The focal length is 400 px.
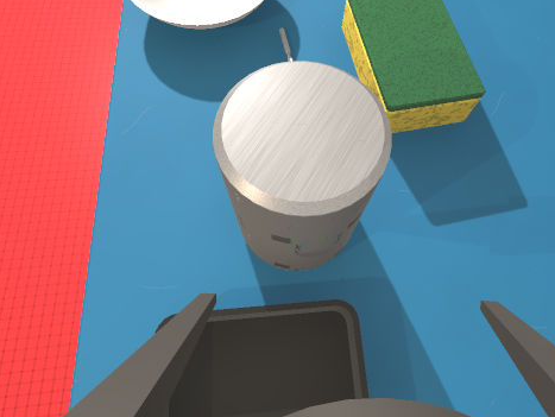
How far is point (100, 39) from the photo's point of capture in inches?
51.60

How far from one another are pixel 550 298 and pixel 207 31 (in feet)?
1.028

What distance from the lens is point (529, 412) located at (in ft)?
0.717

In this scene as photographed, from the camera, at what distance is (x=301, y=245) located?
0.189m

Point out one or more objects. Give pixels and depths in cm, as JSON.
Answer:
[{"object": "sponge", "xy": [410, 55], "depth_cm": 26.2}, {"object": "can", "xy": [300, 159], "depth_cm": 15.3}, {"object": "tray", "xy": [260, 373], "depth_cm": 22.8}]

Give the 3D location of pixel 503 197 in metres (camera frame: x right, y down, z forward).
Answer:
(0.158, -0.007, 0.263)

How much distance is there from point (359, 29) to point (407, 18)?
1.45 inches

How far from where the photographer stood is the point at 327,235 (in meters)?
0.181

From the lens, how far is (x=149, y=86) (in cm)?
29.9

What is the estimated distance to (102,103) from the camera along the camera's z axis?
1224 mm

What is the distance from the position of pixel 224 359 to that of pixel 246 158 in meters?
0.129

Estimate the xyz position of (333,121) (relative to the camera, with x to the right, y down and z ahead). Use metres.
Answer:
(0.023, -0.036, 0.159)

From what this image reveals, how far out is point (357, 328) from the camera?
21.2cm

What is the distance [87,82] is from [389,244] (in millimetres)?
1258

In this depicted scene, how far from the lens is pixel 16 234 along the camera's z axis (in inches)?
42.89
